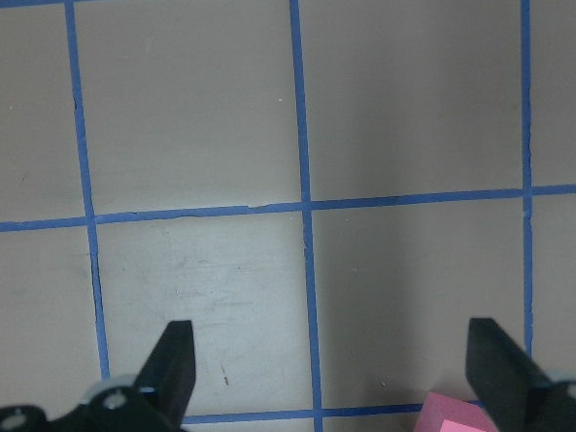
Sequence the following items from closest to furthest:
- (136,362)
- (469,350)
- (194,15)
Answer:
(469,350)
(194,15)
(136,362)

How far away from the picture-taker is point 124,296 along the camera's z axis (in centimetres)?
51.1

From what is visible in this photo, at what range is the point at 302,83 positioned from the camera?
1.591 ft

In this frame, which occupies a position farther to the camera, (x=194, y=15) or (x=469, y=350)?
(x=194, y=15)

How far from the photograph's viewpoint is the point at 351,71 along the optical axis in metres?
0.482

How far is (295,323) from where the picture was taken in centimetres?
50.8

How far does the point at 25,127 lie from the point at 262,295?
1.036 feet

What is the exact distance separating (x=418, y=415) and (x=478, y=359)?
1.415 ft

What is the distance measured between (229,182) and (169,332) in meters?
0.370

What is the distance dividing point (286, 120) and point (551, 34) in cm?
29.4

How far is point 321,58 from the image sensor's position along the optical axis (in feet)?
1.582

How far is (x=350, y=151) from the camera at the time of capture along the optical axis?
490mm

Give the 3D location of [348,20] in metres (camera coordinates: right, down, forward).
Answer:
(0.063, -0.206, 0.478)

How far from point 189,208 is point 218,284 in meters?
0.090

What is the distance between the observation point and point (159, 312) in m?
0.511

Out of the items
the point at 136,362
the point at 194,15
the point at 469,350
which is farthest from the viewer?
the point at 136,362

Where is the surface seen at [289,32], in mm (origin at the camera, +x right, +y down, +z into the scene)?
(2, -194, 481)

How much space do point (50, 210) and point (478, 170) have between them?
46.9cm

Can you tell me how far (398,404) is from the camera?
0.512 metres

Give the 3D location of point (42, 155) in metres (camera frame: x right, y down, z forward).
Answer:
(-0.268, -0.066, 0.500)

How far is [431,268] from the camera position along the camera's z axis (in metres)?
0.498

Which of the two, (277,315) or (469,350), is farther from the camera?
(277,315)
